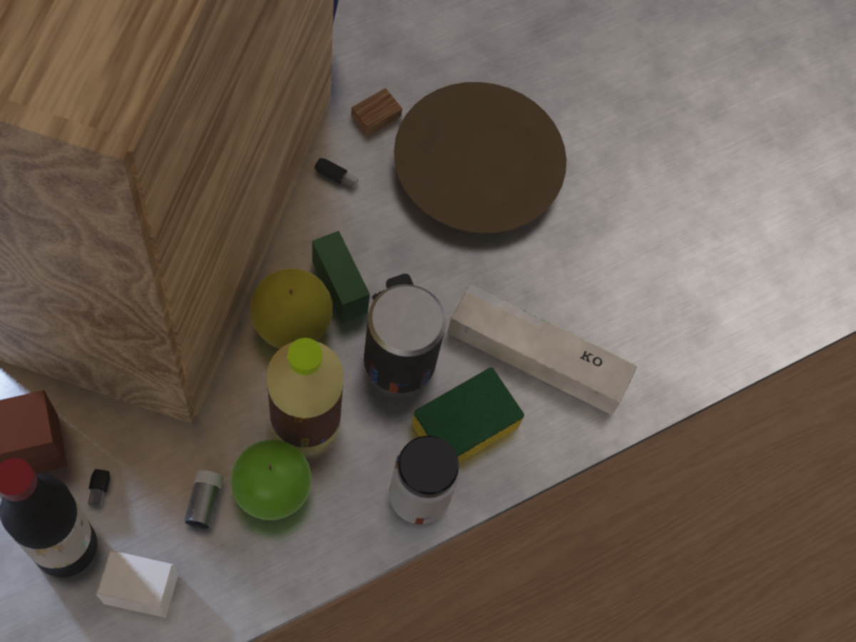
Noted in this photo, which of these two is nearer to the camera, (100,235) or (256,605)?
(100,235)

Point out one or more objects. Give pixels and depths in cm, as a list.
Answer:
- battery (203, 499): 120.7 cm
- bottle (305, 394): 113.8 cm

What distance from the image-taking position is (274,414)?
119.9 centimetres

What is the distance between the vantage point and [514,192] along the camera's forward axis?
4.564 feet

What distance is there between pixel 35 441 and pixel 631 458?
104.0cm

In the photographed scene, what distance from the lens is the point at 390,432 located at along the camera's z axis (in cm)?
127.6

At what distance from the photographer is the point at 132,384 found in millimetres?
1205

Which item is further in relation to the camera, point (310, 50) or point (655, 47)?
point (655, 47)

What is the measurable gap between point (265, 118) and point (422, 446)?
0.325 m

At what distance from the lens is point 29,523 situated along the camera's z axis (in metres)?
1.046

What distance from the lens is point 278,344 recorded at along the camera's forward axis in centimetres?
126.0

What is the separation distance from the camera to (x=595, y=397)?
4.216 ft

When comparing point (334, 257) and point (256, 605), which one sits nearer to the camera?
point (256, 605)

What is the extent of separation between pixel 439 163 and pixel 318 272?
0.187 meters

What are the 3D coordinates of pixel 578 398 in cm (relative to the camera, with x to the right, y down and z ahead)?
(15.4, 7.9, 130.6)

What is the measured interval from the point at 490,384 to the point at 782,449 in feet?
2.881

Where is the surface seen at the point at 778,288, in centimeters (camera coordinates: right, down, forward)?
(37.6, -3.5, 137.7)

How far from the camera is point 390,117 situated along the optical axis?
4.613 ft
